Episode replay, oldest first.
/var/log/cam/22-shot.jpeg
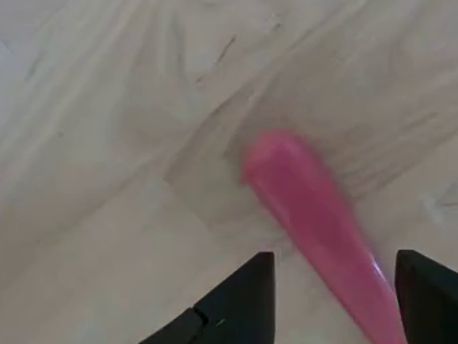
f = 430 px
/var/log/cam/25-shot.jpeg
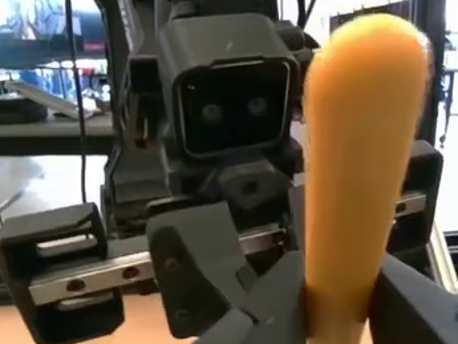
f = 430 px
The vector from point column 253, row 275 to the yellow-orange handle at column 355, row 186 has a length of 76 millimeters.
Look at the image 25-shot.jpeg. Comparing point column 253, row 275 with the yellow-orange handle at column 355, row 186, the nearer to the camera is the yellow-orange handle at column 355, row 186.
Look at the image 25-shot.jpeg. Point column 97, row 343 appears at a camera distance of 457 millimeters.
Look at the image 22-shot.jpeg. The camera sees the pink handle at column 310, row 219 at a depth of 113 millimeters.
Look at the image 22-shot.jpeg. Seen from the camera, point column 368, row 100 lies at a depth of 113 millimeters.
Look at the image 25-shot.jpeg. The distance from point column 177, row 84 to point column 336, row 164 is 102 millimeters.
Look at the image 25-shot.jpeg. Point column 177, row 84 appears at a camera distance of 155 millimeters.
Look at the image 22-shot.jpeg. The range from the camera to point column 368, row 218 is 120 millimeters.
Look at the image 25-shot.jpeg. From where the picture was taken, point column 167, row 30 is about 171 millimeters away.
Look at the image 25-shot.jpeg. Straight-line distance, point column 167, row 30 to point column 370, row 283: 128 millimeters.
